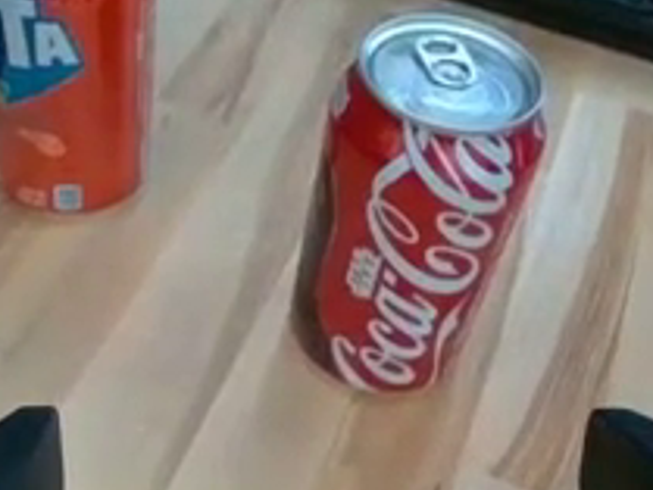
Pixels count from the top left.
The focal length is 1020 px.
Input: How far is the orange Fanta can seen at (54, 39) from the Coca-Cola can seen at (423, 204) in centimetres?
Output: 13.8 cm
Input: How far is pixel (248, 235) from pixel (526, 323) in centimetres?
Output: 11.6 cm
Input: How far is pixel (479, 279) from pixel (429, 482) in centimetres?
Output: 7.4 cm
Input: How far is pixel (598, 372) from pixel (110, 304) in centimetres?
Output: 18.6 cm
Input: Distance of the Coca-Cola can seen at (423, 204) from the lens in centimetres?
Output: 29.5 cm
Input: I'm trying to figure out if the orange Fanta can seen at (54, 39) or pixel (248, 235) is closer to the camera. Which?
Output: The orange Fanta can seen at (54, 39)
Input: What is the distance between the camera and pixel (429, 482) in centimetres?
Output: 34.6 cm
